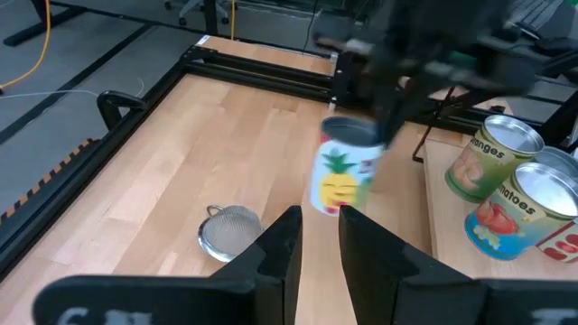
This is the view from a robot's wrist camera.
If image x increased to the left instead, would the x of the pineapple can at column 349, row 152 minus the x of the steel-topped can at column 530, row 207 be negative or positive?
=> positive
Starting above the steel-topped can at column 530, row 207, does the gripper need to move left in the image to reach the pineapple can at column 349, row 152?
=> yes
